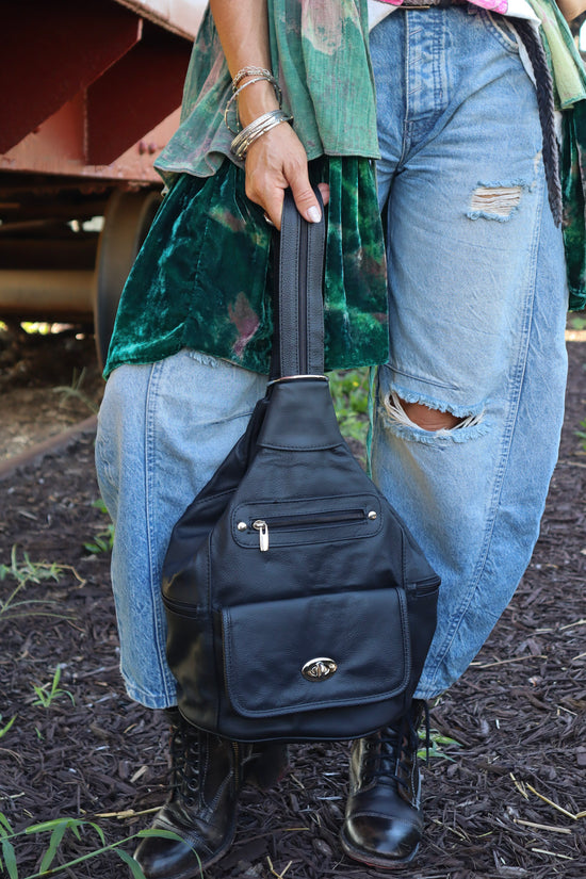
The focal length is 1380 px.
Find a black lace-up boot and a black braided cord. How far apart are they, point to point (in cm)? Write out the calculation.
Black lace-up boot: pixel (386, 795), depth ≈ 154.7 cm
Black braided cord: pixel (543, 114), depth ≈ 140.9 cm
Difference in the image plane ≈ 74.5 cm
Depth difference = 154.7 - 140.9 = 13.8 cm
Total distance = sqrt(difference in the image plane^2 + depth difference^2) = sqrt(74.5^2 + 13.8^2) = 75.8 cm
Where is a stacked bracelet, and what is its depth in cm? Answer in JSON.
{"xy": [239, 88], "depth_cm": 136.3}
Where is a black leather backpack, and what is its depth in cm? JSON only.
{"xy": [294, 560], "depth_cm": 135.8}
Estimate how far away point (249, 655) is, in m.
1.344
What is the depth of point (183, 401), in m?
1.395
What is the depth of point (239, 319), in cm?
139.1
